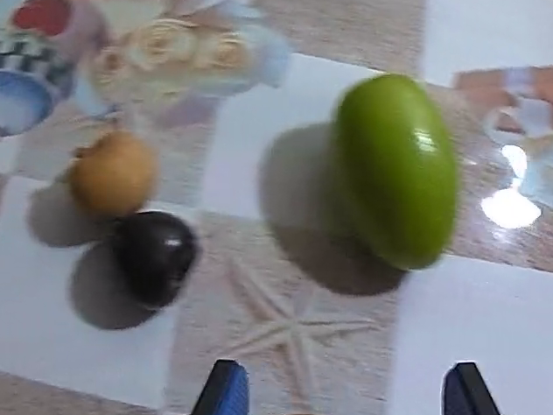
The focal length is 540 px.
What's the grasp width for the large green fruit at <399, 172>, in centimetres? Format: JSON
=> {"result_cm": 3.4}
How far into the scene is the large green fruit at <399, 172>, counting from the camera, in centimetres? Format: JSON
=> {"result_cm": 14.2}
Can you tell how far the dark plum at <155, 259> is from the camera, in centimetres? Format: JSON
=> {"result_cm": 13.7}
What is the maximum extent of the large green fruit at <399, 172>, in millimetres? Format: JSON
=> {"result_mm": 57}
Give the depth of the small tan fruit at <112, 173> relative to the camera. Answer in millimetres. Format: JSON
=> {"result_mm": 138}
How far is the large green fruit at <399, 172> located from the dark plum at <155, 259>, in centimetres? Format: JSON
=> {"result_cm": 6.9}
